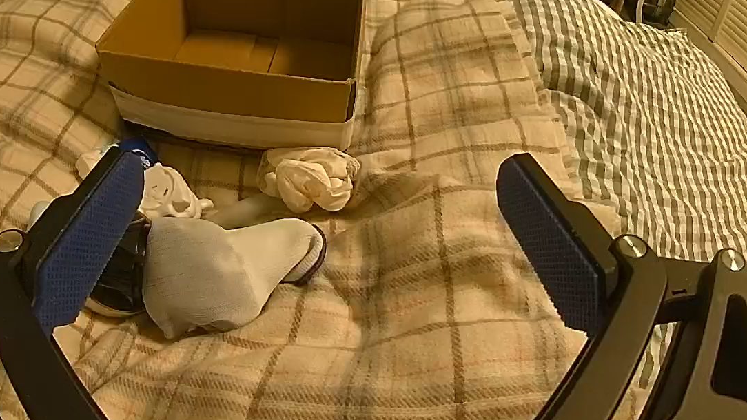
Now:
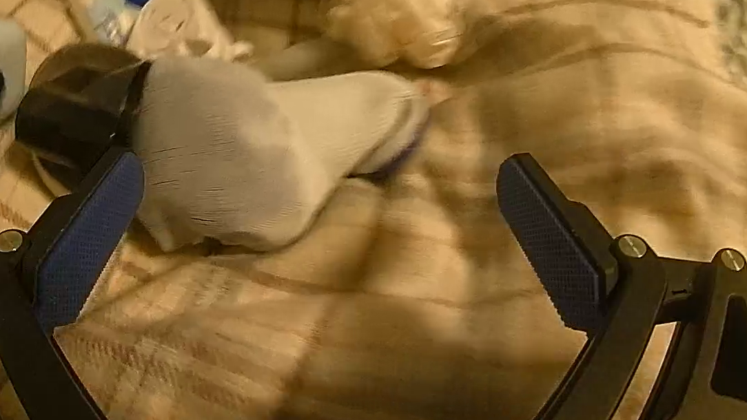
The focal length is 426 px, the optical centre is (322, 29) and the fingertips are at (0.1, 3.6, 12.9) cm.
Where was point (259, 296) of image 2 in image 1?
[231, 352]
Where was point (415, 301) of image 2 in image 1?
[327, 348]
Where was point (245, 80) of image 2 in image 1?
[212, 231]
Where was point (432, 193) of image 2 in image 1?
[332, 288]
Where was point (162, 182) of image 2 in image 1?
[166, 296]
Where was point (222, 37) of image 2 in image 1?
[194, 198]
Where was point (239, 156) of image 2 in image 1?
[213, 278]
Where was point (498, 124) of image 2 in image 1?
[372, 244]
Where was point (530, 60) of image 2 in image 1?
[397, 202]
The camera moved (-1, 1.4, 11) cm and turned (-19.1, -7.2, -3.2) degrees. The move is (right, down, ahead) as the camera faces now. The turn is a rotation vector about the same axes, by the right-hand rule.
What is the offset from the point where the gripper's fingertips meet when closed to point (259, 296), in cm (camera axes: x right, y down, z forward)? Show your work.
Same point in image 1: (231, 352)
Lens distortion: too large to triangulate
Depth ~ 12.4 cm
Right of the camera ~ -2.1 cm
Down from the camera ~ 9.1 cm
From the fingertips = (right, down, depth) - fingertips = (-2.1, 9.1, 12.4) - (0.1, 3.6, 12.9) = (-2.2, 5.5, -0.5) cm
Between the fingers? no
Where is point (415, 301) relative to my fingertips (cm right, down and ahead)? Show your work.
Same point in image 1: (327, 348)
Lens distortion: too large to triangulate
Depth ~ 11.5 cm
Right of the camera ~ 3.0 cm
Down from the camera ~ 8.8 cm
From the fingertips = (right, down, depth) - fingertips = (3.0, 8.8, 11.5) - (0.1, 3.6, 12.9) = (2.9, 5.2, -1.4) cm
Between the fingers? no
